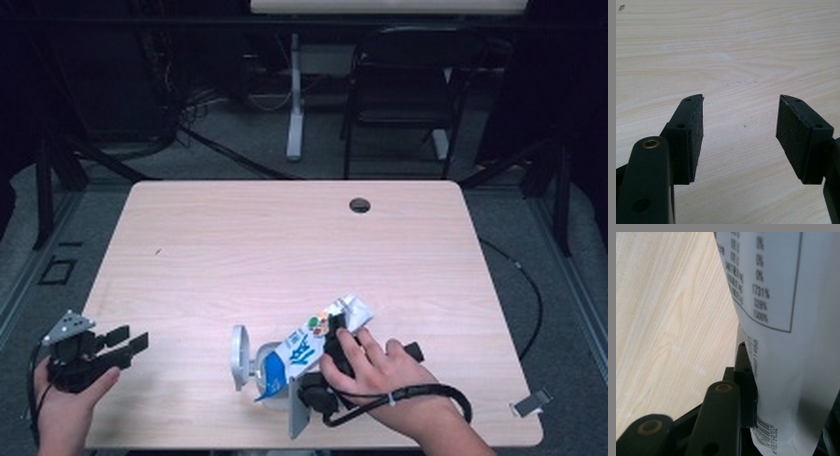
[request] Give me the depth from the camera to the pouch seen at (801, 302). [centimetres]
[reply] About 5.1 centimetres.
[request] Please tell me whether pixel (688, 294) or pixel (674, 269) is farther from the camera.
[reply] I think pixel (688, 294).
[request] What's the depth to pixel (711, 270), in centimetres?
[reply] Around 27.8 centimetres.
